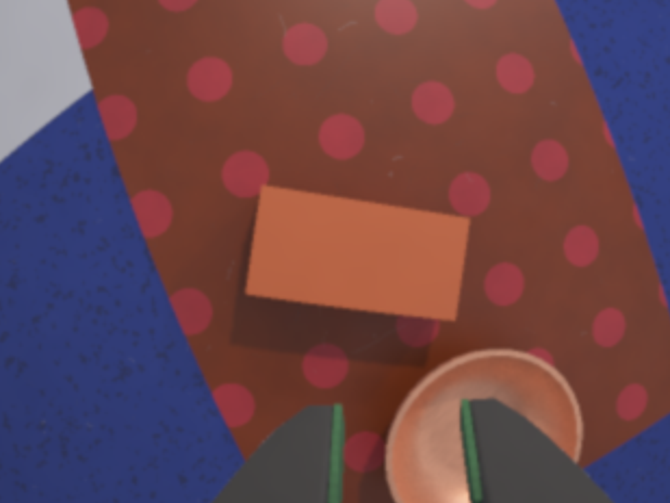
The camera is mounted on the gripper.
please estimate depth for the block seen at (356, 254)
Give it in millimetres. That's 284 millimetres.
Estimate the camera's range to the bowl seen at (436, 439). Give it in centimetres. I'd estimate 32.0 centimetres.
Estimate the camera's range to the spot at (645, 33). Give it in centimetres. 33.5 centimetres, roughly.
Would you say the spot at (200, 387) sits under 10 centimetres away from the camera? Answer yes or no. no
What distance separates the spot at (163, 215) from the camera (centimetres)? Somewhere near 30.2 centimetres.
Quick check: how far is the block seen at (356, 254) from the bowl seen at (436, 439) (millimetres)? Straight line: 118 millimetres.
